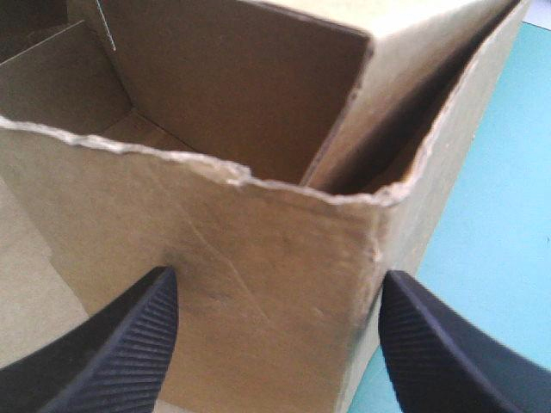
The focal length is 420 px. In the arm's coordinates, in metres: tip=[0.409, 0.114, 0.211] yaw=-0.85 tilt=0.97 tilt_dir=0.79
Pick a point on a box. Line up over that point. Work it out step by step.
Box: pixel (136, 114)
Where the gripper would land: (279, 298)
Error right in the image: about -0.133 m
Error up in the image: about 0.210 m
Image right, in the arm's axes = (cos(yaw), sin(yaw)) = (cos(-0.85), sin(-0.85)) = (0.660, -0.751)
Image up, in the arm's axes = (-sin(yaw), cos(yaw)) = (0.751, 0.660)
Move = error right * image right + error up * image up = -0.133 * (0.660, -0.751) + 0.210 * (0.751, 0.660) = (0.070, 0.238) m
Target = tip + move = (0.409, 0.114) + (0.070, 0.238) = (0.479, 0.352) m
Length of the move = sqrt(0.070^2 + 0.238^2) = 0.248 m
Lined up to begin with (within 0.02 m)? 0.248 >= 0.02, so no
